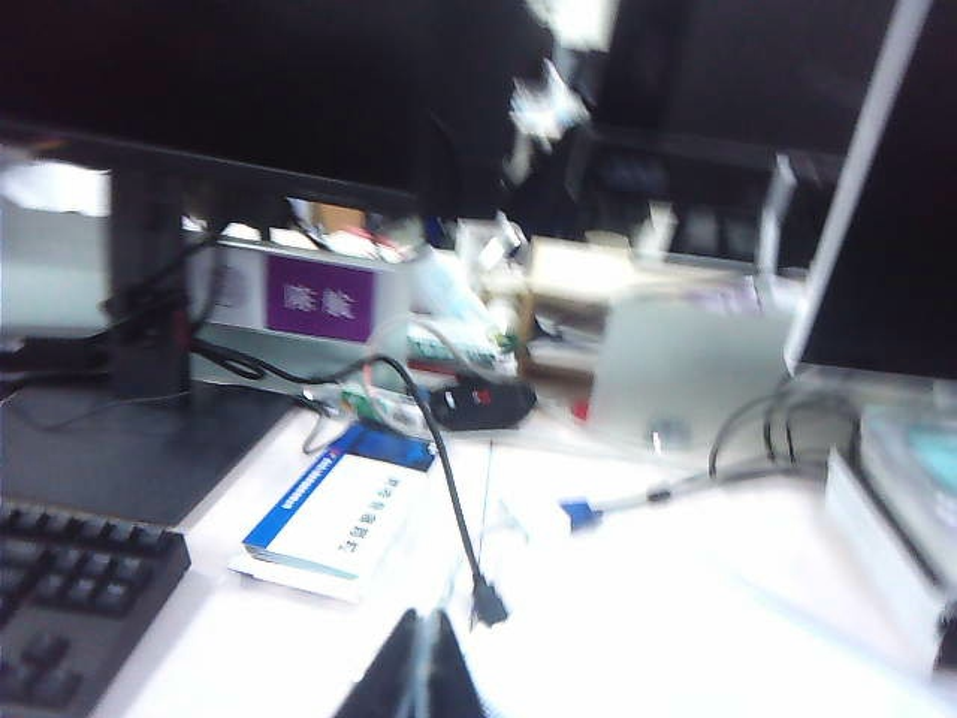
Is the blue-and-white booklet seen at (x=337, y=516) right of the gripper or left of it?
left
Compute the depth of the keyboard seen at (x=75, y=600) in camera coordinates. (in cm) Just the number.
40.2
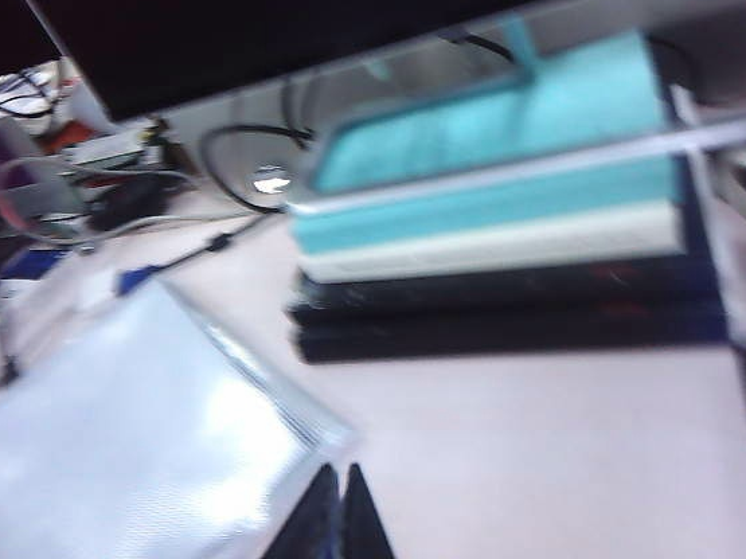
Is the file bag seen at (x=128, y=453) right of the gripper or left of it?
left
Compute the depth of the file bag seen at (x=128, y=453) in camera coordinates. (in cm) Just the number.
44.9
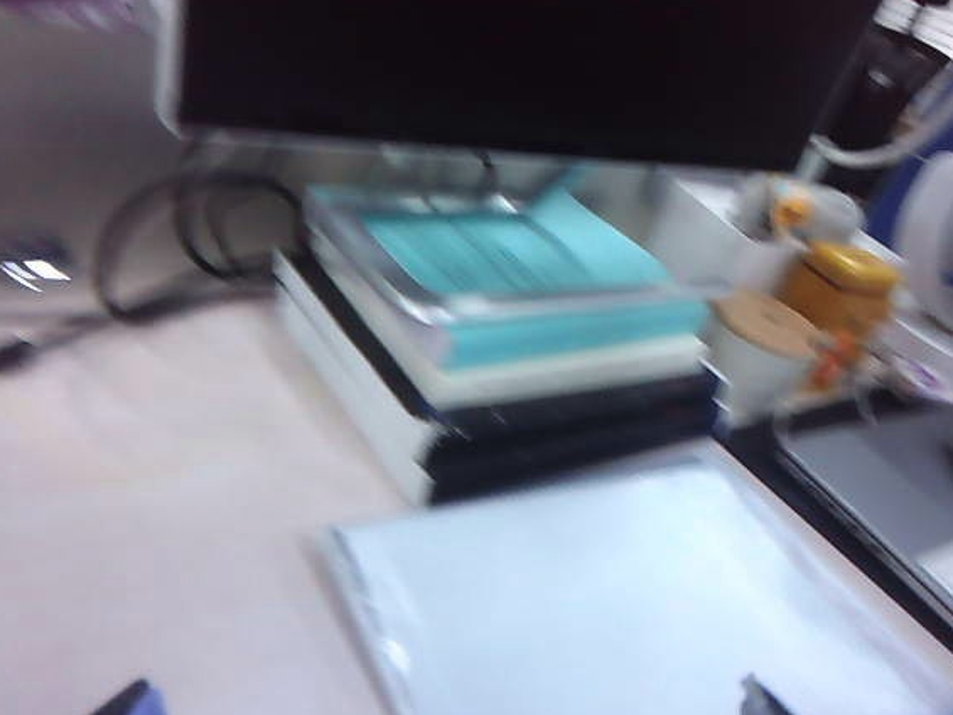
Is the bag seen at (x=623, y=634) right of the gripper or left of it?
right
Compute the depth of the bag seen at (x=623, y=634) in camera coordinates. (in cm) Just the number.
42.7
